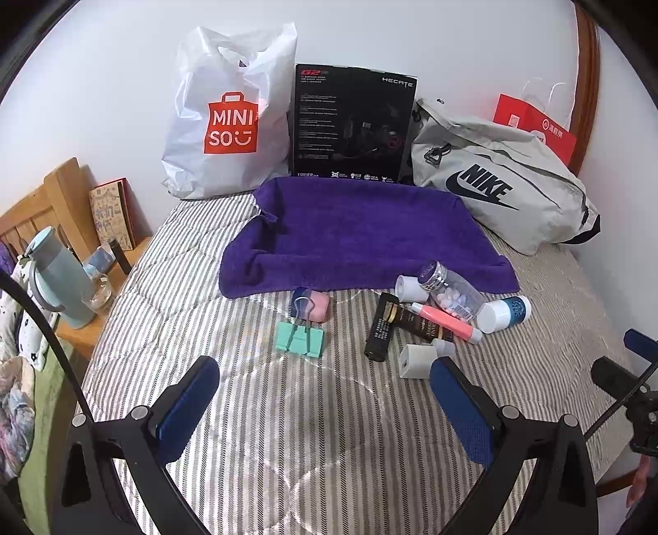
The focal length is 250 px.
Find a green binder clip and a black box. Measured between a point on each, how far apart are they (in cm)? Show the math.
Green binder clip: at (304, 342), depth: about 23.0 cm
Black box: at (350, 125), depth: about 38.2 cm
Offset in the image plane: about 34.3 cm
Depth offset = 38.2 - 23.0 = 15.2 cm
Distance = sqrt(offset in the image plane^2 + depth offset^2) = sqrt(34.3^2 + 15.2^2) = 37.5 cm
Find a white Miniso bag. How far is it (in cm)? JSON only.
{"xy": [227, 140], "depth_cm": 32.5}
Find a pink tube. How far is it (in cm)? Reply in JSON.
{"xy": [462, 329], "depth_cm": 24.1}
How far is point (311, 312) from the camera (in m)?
0.24
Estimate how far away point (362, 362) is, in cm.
22.7
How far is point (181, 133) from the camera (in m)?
0.32
